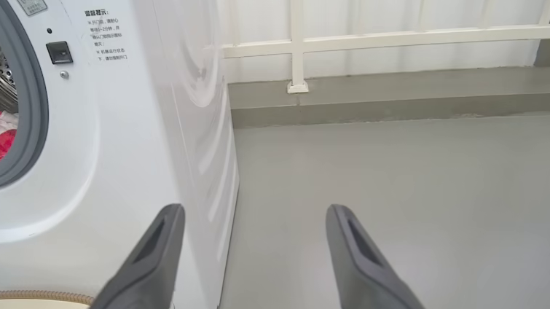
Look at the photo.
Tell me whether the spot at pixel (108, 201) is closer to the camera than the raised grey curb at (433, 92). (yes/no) yes
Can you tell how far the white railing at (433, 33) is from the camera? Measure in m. 1.218 metres
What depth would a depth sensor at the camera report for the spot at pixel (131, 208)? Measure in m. 0.415 metres
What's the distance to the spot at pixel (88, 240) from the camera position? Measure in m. 0.442 metres
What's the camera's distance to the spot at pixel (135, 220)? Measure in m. 0.423 metres
